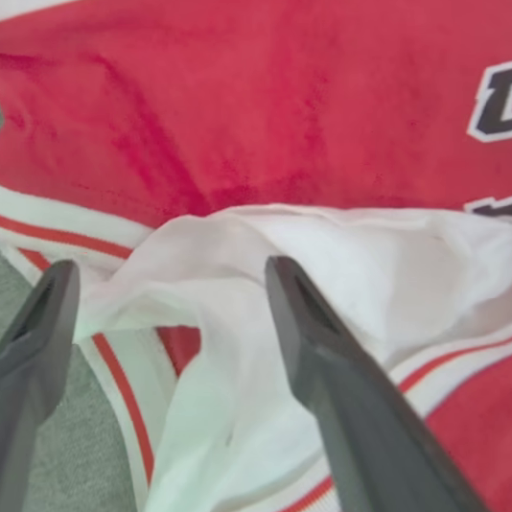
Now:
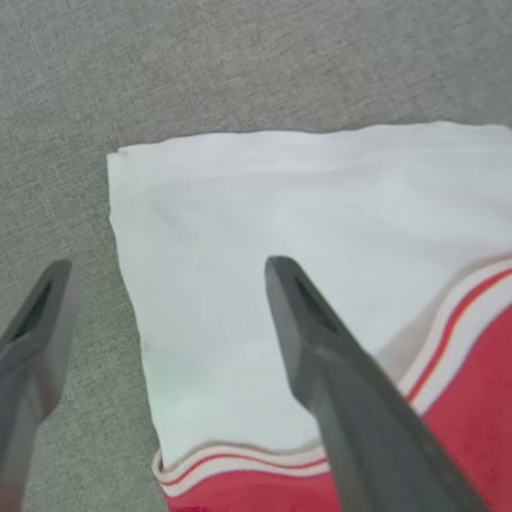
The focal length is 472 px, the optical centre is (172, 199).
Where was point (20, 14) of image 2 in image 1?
out of view
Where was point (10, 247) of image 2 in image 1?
out of view
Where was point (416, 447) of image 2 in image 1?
on the gripper
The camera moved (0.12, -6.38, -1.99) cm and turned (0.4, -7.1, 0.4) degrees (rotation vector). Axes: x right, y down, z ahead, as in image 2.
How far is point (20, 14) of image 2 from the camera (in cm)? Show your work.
In image 1: out of view, so can't triangulate
Depth by eye ≈ 20.8 cm
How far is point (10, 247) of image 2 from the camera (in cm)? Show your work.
In image 1: out of view, so can't triangulate
Depth by eye ≈ 19.1 cm
